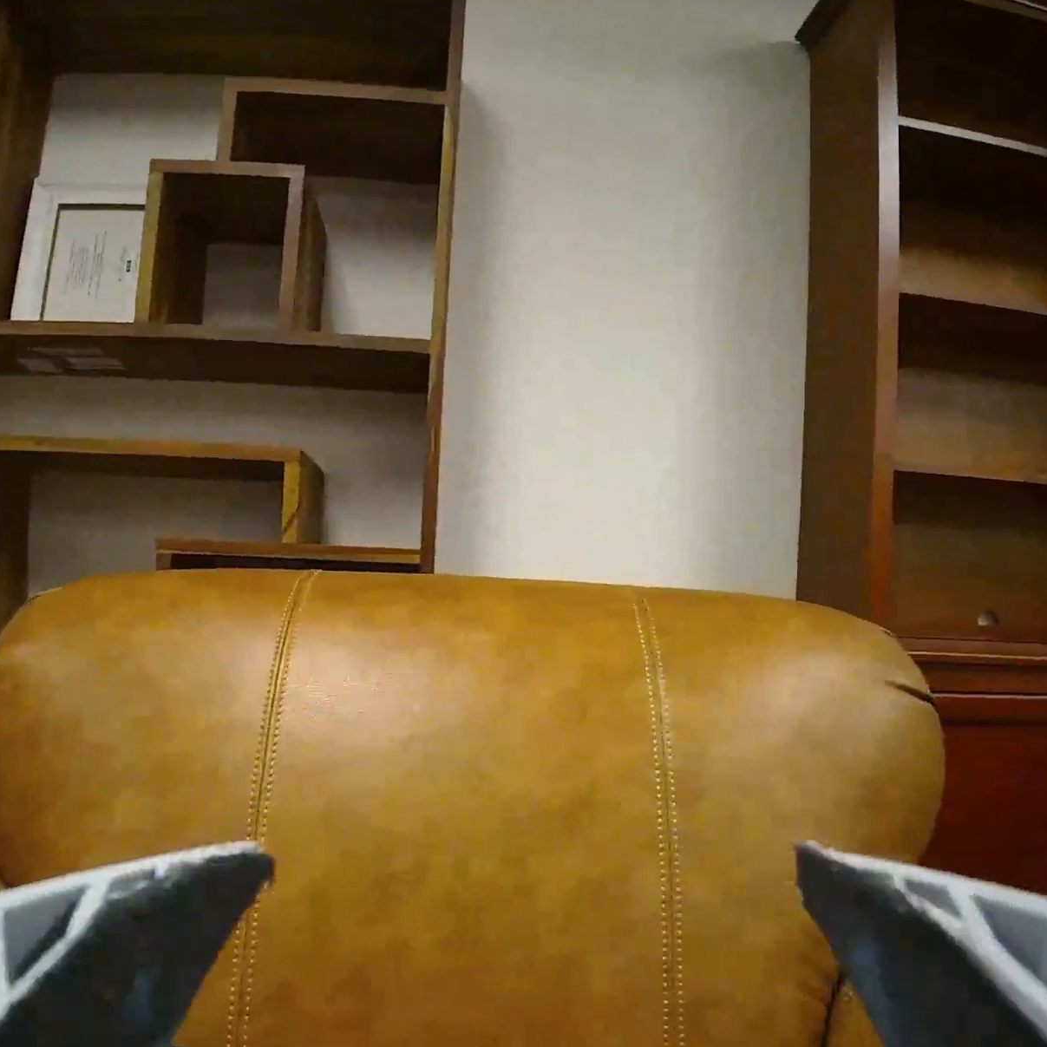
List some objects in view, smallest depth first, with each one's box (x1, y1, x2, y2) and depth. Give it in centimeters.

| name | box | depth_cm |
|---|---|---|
| wooden picture frame | [10, 178, 147, 321] | 151.1 |
| white framed certificate | [10, 179, 146, 323] | 153.9 |

